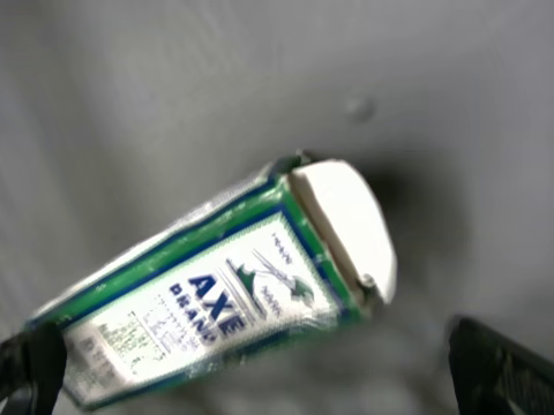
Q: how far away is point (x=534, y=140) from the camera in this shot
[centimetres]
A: Around 8.4cm.
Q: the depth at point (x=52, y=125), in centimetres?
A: Around 10.4cm.
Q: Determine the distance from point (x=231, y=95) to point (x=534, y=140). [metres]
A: Around 0.070m.
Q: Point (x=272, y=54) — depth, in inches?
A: Around 3.5in.
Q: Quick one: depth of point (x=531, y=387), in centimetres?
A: Around 6.9cm.
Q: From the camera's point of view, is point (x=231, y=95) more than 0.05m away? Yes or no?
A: Yes.
